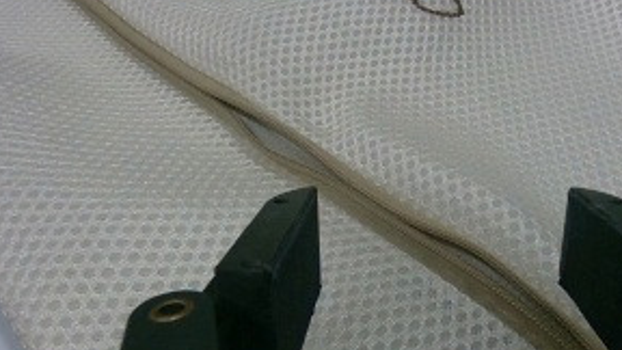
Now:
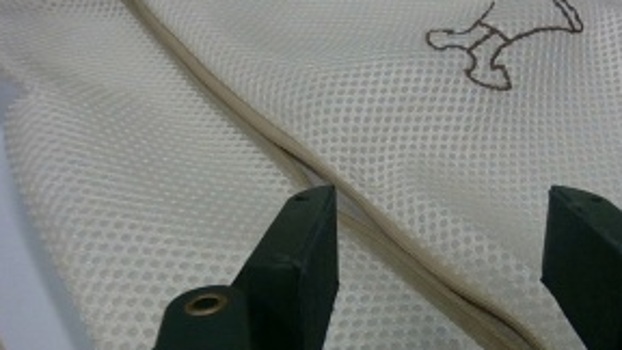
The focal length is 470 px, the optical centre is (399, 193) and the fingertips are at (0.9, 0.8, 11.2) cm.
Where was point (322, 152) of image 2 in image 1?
[263, 98]
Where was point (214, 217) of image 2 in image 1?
[145, 176]
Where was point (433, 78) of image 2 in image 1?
[376, 9]
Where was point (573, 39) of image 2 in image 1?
out of view
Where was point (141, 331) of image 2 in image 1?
[65, 304]
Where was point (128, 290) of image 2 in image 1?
[47, 262]
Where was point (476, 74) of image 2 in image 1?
[423, 1]
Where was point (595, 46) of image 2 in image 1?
out of view
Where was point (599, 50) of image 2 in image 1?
out of view
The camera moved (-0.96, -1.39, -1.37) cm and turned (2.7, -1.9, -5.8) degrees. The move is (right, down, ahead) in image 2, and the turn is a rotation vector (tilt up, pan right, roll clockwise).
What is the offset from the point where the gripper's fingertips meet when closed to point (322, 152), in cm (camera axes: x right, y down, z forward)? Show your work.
In image 1: (263, 98)
Lens distortion: small
Corrected for the turn = (263, 98) rotated by (-2.7, 1.9, 5.8) degrees = (290, 109)
Disparity in y = 109 - 152 = -43 px
Pixels from centre = 109 - 193 = -84 px
Depth = (focal length * move down - pixels from centre * move ahead) / disparity = (470 * (-1.39) - (-84) * (-1.37)) / (-43) = (-653.3 - 115.08) / (-43) = -768.38 / (-43) = 17.9 cm
Right of the camera = (x - centre x) * depth / focal length = (322 - 399) * 17.9 / 470 = -2.9 cm
Down from the camera = (y - centre y) * depth / focal length = (152 - 193) * 17.9 / 470 = -1.6 cm
From the fingertips = (right, down, depth) - fingertips = (-2.9, -1.6, 17.9) - (0.9, 0.8, 11.2) = (-3.8, -2.4, 6.7) cm
If I closed now, would that point be between the fingertips? no
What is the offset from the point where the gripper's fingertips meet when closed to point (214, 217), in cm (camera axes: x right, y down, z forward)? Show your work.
In image 1: (145, 176)
Lens distortion: small
Corrected for the turn = (145, 176) rotated by (-2.7, 1.9, 5.8) degrees = (167, 174)
Disparity in x = 167 - 214 = -47 px
Pixels from centre = 167 - 399 = -232 px
Depth = (focal length * move right - pixels from centre * move ahead) / disparity = (470 * (-0.96) - (-232) * (-1.37)) / (-47) = (-451.2 - 317.84) / (-47) = -769.04 / (-47) = 16.4 cm
Right of the camera = (x - centre x) * depth / focal length = (214 - 399) * 16.4 / 470 = -6.5 cm
Down from the camera = (y - centre y) * depth / focal length = (217 - 193) * 16.4 / 470 = 0.8 cm
From the fingertips = (right, down, depth) - fingertips = (-6.5, 0.8, 16.4) - (0.9, 0.8, 11.2) = (-7.4, 0.0, 5.2) cm
If I closed now, would that point be between the fingertips? no
